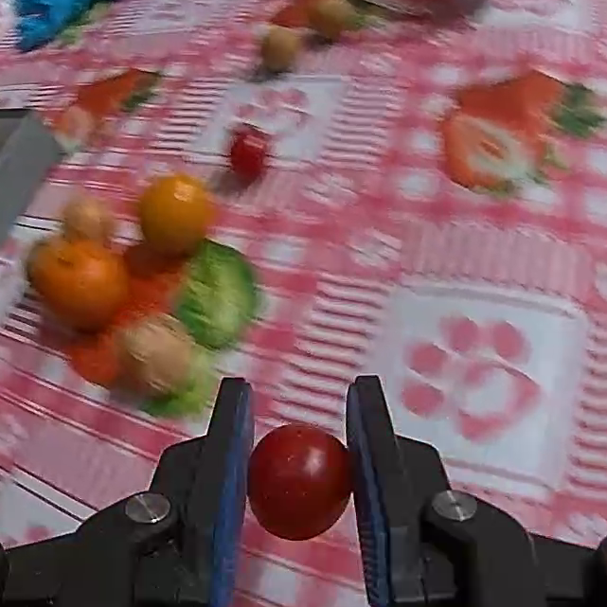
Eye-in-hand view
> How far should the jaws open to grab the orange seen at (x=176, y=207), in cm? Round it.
About 3 cm, judging by the image.
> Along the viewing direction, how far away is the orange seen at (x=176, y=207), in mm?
Maybe 240 mm.
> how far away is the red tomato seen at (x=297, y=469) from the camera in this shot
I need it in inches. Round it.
4 in or so.
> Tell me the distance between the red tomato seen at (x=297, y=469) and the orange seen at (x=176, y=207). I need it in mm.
About 159 mm apart.
